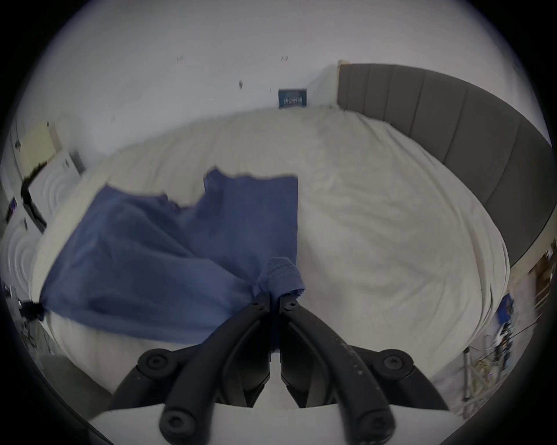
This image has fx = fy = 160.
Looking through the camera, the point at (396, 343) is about 122mm away.
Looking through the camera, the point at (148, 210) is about 220mm away.
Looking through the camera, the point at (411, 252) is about 190mm away.
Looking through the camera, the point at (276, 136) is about 437mm away.
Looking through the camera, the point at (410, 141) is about 367mm away.
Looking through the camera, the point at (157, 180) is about 331mm away.
